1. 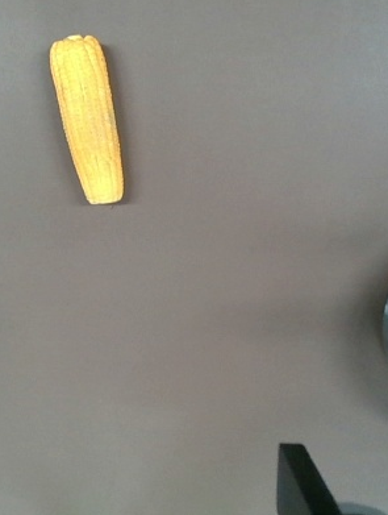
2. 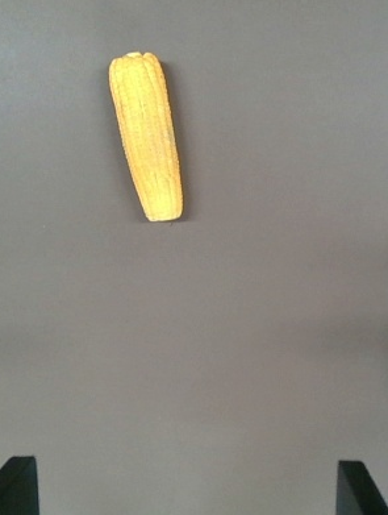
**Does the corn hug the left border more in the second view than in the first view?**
No.

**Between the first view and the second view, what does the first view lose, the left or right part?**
Left.

